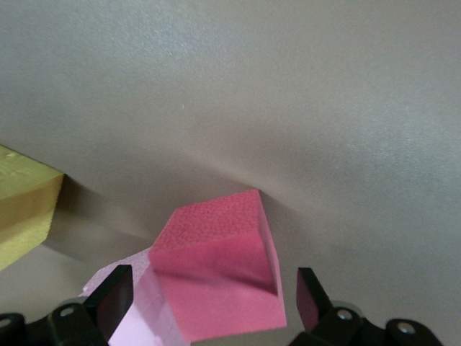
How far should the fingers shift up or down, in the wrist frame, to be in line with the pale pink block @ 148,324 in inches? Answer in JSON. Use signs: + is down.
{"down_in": 0.8}
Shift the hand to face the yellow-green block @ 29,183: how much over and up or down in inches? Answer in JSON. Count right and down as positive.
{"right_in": -4.5, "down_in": -2.2}
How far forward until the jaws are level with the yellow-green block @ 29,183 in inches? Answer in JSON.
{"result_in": 0.5}
